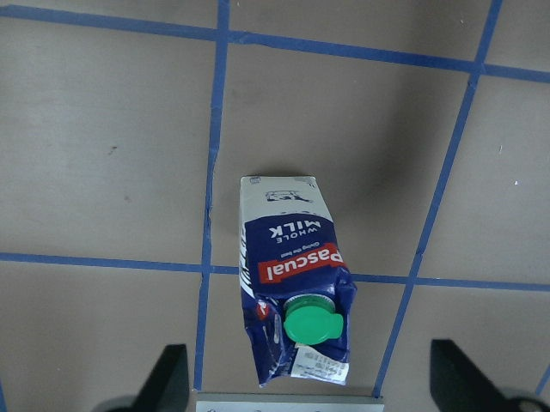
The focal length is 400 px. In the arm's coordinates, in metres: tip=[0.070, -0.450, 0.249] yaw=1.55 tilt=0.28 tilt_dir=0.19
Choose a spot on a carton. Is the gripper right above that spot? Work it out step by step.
Carton: at (294, 275)
Spot straight below the gripper: (280, 211)
Error right in the picture ≈ 0.003 m
Error up in the picture ≈ -0.017 m
Picture right, in the arm's axes = (cos(yaw), sin(yaw)) = (cos(1.55), sin(1.55)) = (0.021, 1.000)
Picture up, in the arm's axes = (-sin(yaw), cos(yaw)) = (-1.000, 0.021)
Move = error right * picture right + error up * picture up = 0.003 * (0.021, 1.000) + (-0.017) * (-1.000, 0.021) = (0.017, 0.003) m
Target = tip + move = (0.070, -0.450) + (0.017, 0.003) = (0.087, -0.447) m
Length of the move = sqrt(0.017^2 + 0.003^2) = 0.017 m
Lined up (within 0.02 m)? 0.017 < 0.02, so yes
